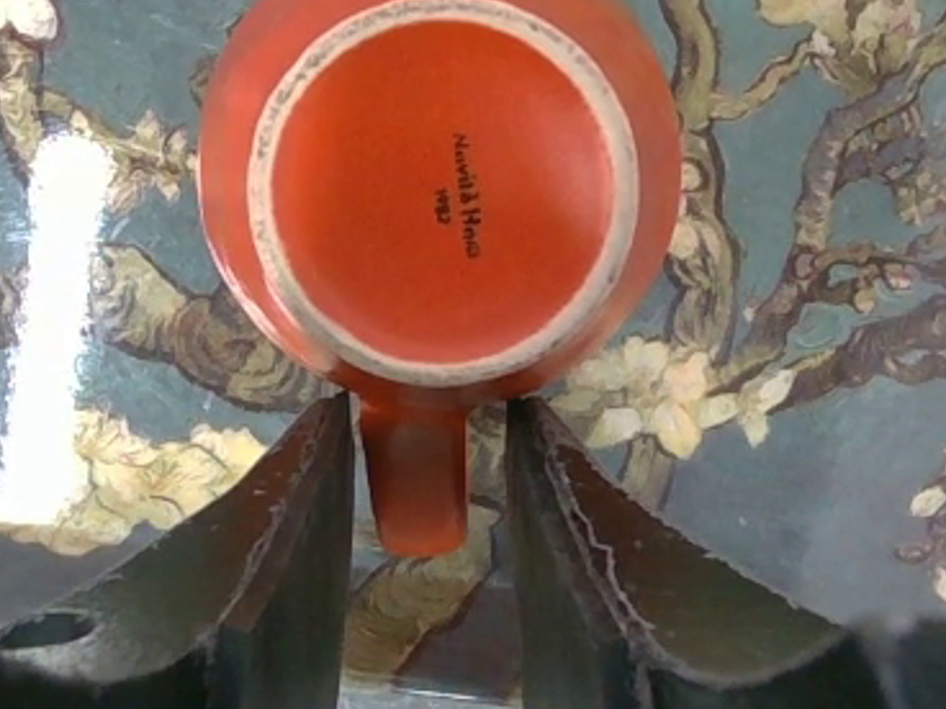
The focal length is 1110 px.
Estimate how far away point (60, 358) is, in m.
0.17
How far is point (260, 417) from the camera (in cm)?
16.8
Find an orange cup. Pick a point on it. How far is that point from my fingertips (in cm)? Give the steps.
Where the fingertips would meet: pixel (427, 419), depth ≈ 15.0 cm
Orange cup: pixel (440, 124), depth ≈ 10.7 cm
Forward = object depth − fingertip depth = 10.7 − 15.0 = -4.3 cm
Right of the fingertips ≈ 0.2 cm
Down from the fingertips ≈ -3.3 cm
Distance = √(forward² + right² + down²) = √((-4.3)² + 0.2² + (-3.3)²) = 5.4 cm
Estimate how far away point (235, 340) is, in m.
0.17
